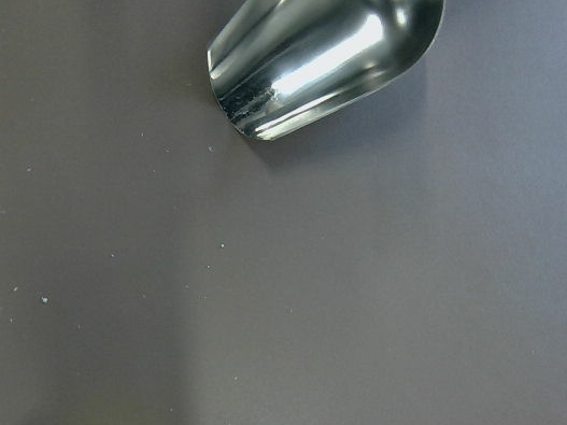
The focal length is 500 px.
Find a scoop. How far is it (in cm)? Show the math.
Position in the image: (314, 57)
Edges: (208, 69), (408, 69)
Size in pixels = 408 - 208 = 200 px
Actual size ~ 12.0 cm
Distance = focal length * actual size / size in pixels = 500 * 12.0 / 200 = 30.0 cm
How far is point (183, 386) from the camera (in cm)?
32.3
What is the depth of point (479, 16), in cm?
32.4
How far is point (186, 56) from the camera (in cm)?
31.8
